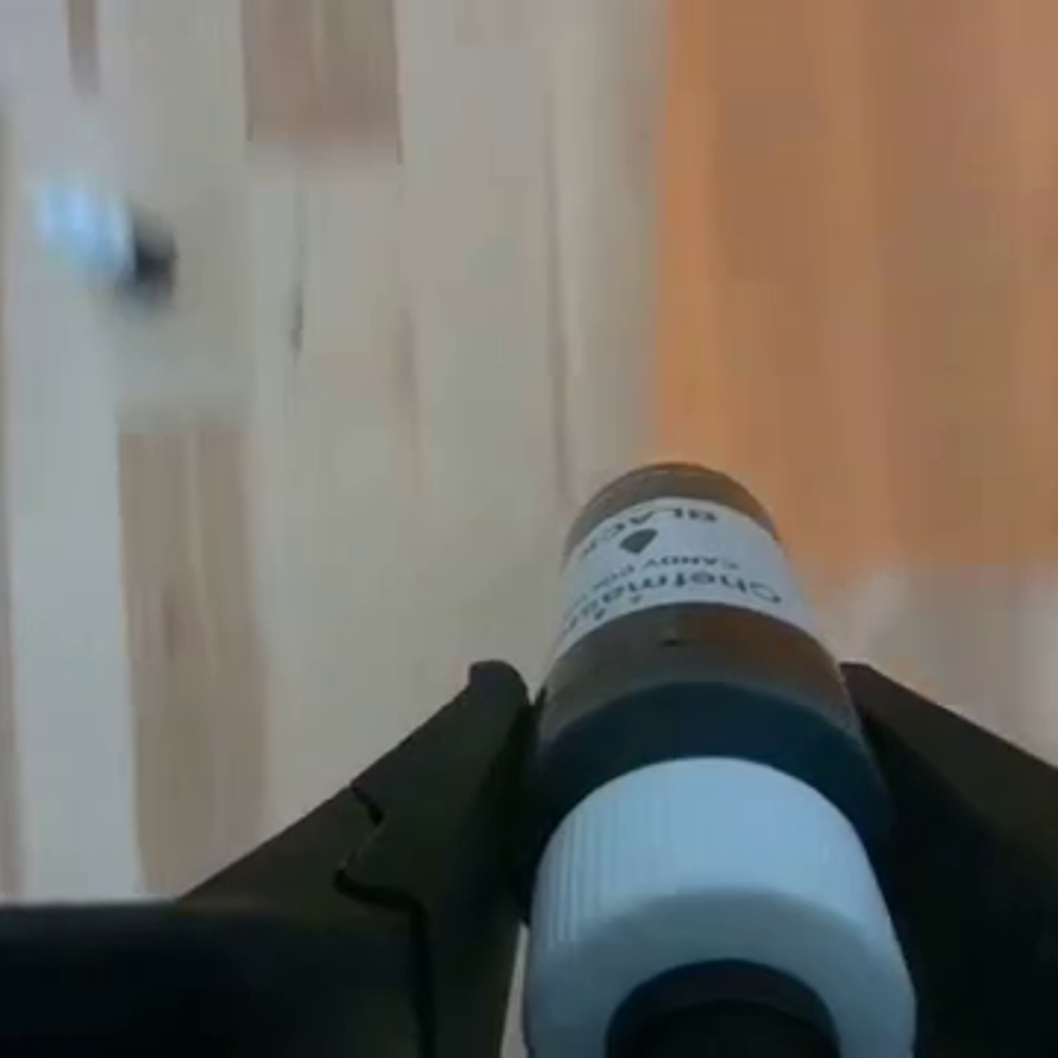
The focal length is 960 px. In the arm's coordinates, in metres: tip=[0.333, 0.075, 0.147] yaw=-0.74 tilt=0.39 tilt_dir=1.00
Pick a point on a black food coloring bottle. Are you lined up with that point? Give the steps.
Black food coloring bottle: pixel (680, 662)
Where the gripper would land: (680, 697)
Offset right in the image ≈ -0.001 m
Offset up in the image ≈ 0.007 m
Image right, in the arm's axes = (cos(yaw), sin(yaw)) = (cos(-0.74), sin(-0.74)) = (0.738, -0.674)
Image up, in the arm's axes = (-sin(yaw), cos(yaw)) = (0.674, 0.738)
Move = offset right × image right + offset up × image up = -0.001 × (0.738, -0.674) + 0.007 × (0.674, 0.738) = (0.004, 0.006) m
Target = tip + move = (0.333, 0.075) + (0.004, 0.006) = (0.337, 0.081) m
Length of the move = √(0.004² + 0.006²) = 0.007 m
Lined up (within 0.02 m)? 0.007 < 0.02, so yes
